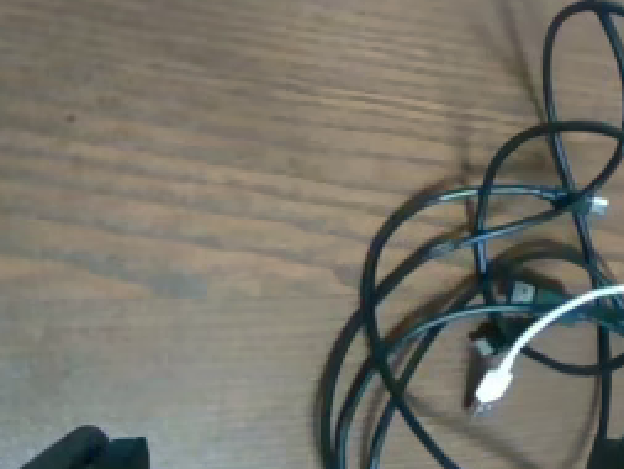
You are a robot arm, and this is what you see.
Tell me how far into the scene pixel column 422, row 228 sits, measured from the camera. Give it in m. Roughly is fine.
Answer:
0.38
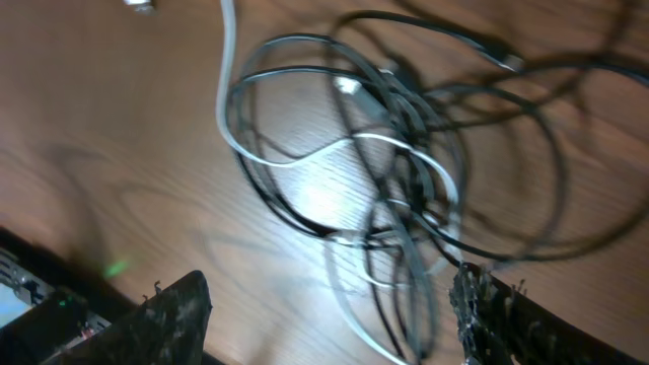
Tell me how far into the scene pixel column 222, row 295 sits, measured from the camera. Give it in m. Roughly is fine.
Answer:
0.36
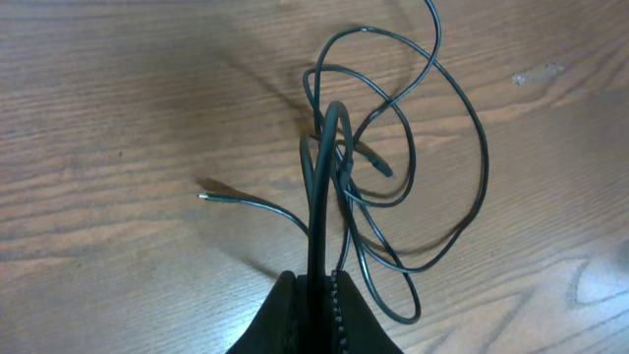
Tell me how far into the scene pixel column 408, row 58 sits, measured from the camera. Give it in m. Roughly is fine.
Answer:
0.34
